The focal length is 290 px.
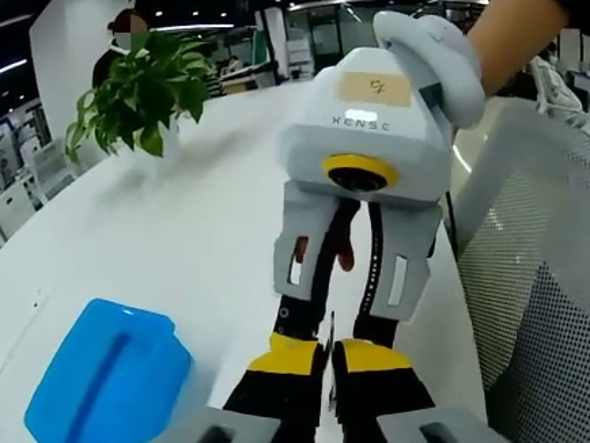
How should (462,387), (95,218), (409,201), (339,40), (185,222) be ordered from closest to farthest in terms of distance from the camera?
(409,201)
(462,387)
(185,222)
(95,218)
(339,40)

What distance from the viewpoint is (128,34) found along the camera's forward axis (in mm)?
1130

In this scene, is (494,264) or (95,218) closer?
(494,264)

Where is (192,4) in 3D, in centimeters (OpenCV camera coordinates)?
(-187.9, -362.4, 362.3)

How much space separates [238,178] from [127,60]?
43.1 centimetres

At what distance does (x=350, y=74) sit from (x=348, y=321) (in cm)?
20.2

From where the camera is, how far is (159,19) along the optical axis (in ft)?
11.69

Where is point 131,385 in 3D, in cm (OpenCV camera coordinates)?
(-15.7, 15.1, 20.3)

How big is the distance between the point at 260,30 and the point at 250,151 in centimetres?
154.8

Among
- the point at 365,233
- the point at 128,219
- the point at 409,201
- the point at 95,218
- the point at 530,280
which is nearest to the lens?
the point at 409,201

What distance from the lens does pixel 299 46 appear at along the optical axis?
496.3 cm

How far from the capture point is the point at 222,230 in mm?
395

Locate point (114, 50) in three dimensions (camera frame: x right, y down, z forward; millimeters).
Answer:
(-1009, -892, 1119)

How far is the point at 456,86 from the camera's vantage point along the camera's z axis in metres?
0.08

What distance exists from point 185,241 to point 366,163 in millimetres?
350

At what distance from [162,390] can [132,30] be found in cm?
172.0

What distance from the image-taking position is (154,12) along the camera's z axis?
11.047ft

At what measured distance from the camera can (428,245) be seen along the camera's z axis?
136 mm

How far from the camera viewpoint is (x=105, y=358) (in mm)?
226

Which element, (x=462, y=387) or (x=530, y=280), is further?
(x=530, y=280)

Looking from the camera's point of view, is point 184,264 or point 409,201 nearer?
point 409,201

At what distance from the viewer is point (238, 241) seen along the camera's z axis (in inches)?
14.36

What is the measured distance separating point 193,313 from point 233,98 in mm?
1555
